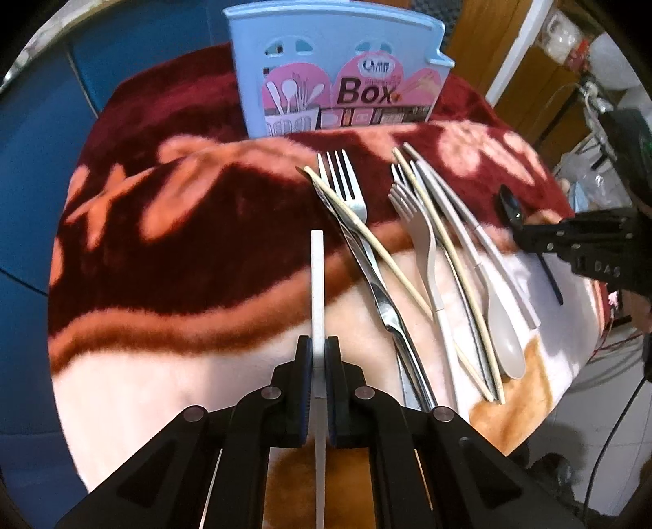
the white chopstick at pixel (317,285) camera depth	0.126 meters
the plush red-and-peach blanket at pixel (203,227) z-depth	0.140 meters
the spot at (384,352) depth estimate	0.125 meters
